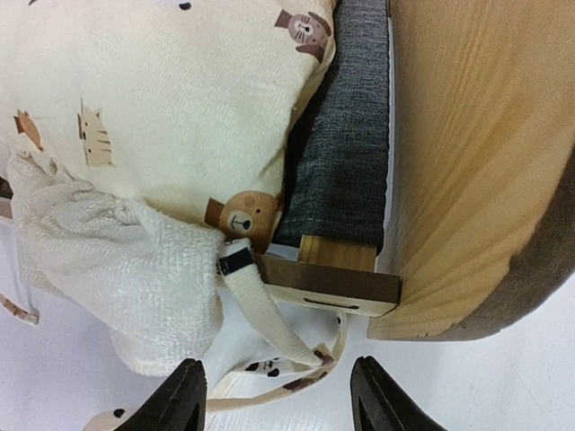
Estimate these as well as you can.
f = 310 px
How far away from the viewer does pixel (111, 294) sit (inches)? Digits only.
3.7

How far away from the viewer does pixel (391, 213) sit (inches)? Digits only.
4.9

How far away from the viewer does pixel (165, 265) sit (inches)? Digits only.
3.6

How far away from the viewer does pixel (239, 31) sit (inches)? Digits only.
3.9

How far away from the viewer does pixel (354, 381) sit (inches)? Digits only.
3.8

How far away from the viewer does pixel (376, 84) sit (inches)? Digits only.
5.8

